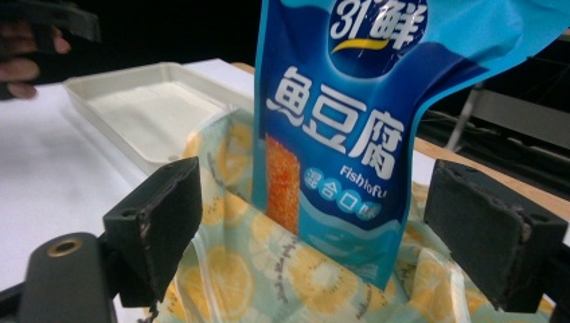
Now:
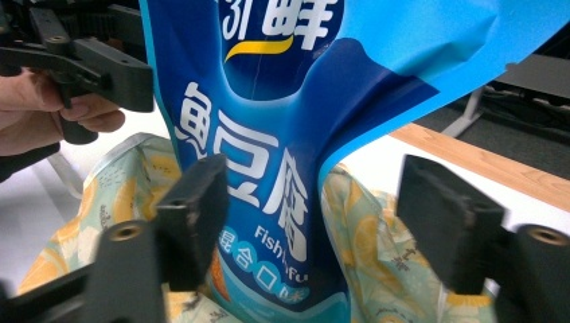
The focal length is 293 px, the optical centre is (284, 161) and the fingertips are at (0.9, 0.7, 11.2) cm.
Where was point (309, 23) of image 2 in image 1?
[401, 32]
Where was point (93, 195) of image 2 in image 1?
[198, 145]
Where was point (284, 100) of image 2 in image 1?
[375, 79]
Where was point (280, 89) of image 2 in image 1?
[374, 72]
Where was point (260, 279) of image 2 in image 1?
[342, 203]
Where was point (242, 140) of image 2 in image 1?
[341, 105]
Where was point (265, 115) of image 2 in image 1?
[360, 88]
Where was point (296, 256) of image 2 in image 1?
[383, 175]
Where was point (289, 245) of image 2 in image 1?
[377, 169]
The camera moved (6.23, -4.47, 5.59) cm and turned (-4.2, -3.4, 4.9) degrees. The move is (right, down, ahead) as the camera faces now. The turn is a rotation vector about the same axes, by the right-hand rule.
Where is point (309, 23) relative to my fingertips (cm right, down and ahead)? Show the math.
Same point in image 1: (401, 32)
Lens distortion: small
Without the rotation = (401, 32) rotated by (4.2, 3.4, -4.9) degrees = (413, -9)
Disparity in x = 413 − 309 = 104 px
Pixels from centre = 413 − 284 = 129 px
Depth = (focal length × move right − pixels from centre × move ahead) / disparity = (293 × 6.23 − 129 × 5.59) / 104 = (1825.39 − 721.11) / 104 = 1104.28 / 104 = 10.6 cm
Right of the camera = (x − centre x) × depth / focal length = (309 − 284) × 10.6 / 293 = 0.9 cm
Down from the camera = (y − centre y) × depth / focal length = (23 − 161) × 10.6 / 293 = -5.0 cm
From the fingertips = (right, down, depth) − fingertips = (0.9, -5.0, 10.6) − (0.9, 0.7, 11.2) = (0.0, -5.7, -0.6) cm
Between the fingers? no
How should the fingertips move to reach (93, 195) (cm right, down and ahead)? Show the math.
Same point in image 1: (198, 145)
Lens distortion: small
Without the rotation = (198, 145) rotated by (4.2, 3.4, -4.9) degrees = (214, 130)
Disparity in x = 214 − 93 = 121 px
Pixels from centre = 214 − 284 = -70 px
Depth = (focal length × move right − pixels from centre × move ahead) / disparity = (293 × 6.23 − (-70) × 5.59) / 121 = (1825.39 − (-391.3)) / 121 = 2216.69 / 121 = 18.3 cm
Right of the camera = (x − centre x) × depth / focal length = (93 − 284) × 18.3 / 293 = -11.9 cm
Down from the camera = (y − centre y) × depth / focal length = (195 − 161) × 18.3 / 293 = 2.1 cm
From the fingertips = (right, down, depth) − fingertips = (-11.9, 2.1, 18.3) − (0.9, 0.7, 11.2) = (-12.8, 1.4, 7.1) cm
Between the fingers? no
